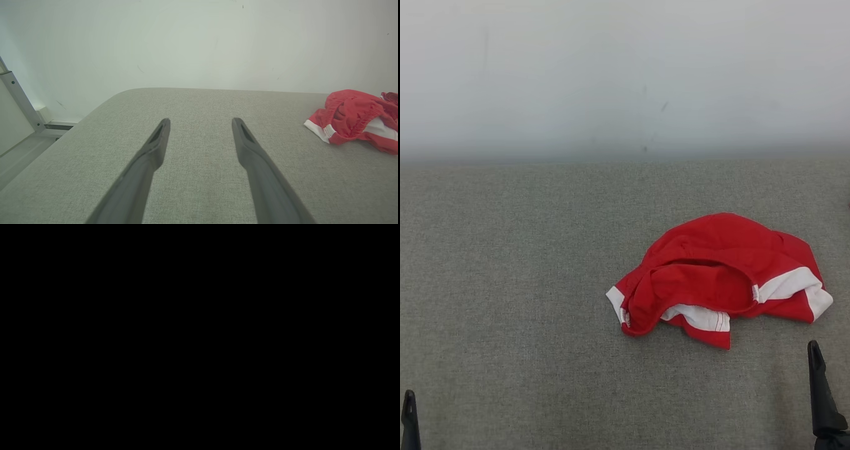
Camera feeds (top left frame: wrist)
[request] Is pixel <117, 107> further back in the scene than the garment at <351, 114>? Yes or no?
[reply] Yes
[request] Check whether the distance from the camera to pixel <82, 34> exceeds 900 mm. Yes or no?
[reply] No
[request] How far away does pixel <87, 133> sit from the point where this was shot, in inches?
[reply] Approximately 12.2 in
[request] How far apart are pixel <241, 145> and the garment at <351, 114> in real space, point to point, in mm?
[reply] Approximately 274 mm
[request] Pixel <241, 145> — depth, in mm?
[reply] Approximately 93 mm
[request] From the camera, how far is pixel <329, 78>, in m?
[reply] Approximately 0.618 m
